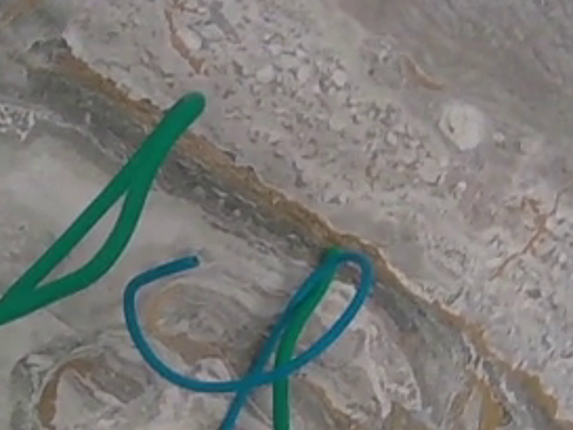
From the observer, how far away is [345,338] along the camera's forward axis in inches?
6.67

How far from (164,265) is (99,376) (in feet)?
0.083

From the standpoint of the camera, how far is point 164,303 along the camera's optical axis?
0.523 ft

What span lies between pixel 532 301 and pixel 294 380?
5.7 cm

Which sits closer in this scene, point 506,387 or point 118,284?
point 118,284

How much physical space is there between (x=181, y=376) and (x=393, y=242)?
2.08 inches

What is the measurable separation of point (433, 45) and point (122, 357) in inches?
3.72

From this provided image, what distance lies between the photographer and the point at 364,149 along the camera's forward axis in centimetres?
17.8

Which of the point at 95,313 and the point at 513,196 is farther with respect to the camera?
the point at 513,196

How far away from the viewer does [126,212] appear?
16.0 centimetres

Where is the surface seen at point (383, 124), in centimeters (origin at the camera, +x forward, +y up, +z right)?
(18.0, 1.8, 2.0)

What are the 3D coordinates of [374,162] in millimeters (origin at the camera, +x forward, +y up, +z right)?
(178, 10, 18)

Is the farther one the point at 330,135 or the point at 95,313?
the point at 330,135

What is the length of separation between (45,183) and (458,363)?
0.093m

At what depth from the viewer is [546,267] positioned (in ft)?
0.612

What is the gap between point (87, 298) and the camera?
0.155 metres

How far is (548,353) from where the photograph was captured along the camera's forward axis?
7.21 inches

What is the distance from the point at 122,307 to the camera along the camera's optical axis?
0.514 feet

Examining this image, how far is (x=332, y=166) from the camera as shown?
6.89 inches

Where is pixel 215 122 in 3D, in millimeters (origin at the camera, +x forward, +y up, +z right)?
(169, 18, -15)

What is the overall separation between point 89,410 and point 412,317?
0.070 m
